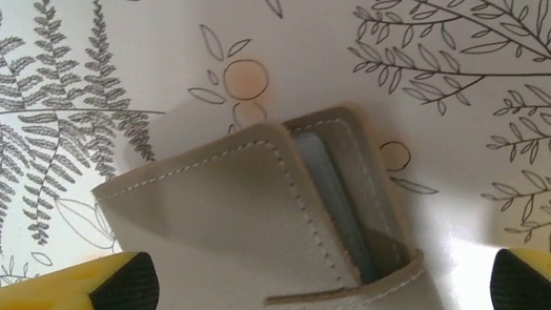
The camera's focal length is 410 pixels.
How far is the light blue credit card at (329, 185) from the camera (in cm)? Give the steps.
True span ≈ 3.8 cm
Opposite edges: (304, 131), (373, 280)
Span in the image = sqrt((373 - 304)^2 + (280 - 131)^2) = 164 px
Depth = focal length * true span / span in the image = 410 * 3.8 / 164 = 9.5 cm
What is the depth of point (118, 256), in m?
0.086
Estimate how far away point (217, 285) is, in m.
0.104
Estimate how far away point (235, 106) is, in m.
0.111
